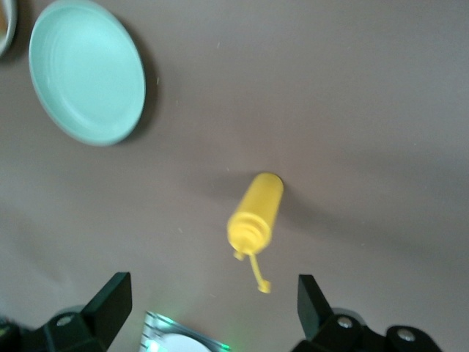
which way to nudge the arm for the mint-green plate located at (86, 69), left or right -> left
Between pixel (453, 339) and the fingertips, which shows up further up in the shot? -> the fingertips
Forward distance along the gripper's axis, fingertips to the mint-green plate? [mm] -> 306
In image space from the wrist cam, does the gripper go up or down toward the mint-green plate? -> up
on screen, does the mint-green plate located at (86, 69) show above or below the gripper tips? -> above
